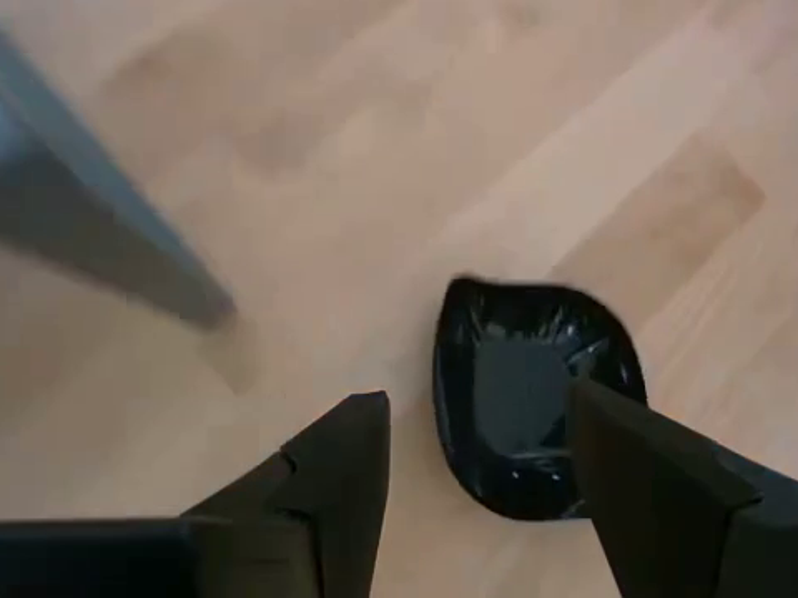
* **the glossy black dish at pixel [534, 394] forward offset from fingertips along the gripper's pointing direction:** 8.7 cm
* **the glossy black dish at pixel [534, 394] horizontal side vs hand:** right
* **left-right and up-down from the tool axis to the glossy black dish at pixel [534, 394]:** 3.2 cm to the right, 4.8 cm down
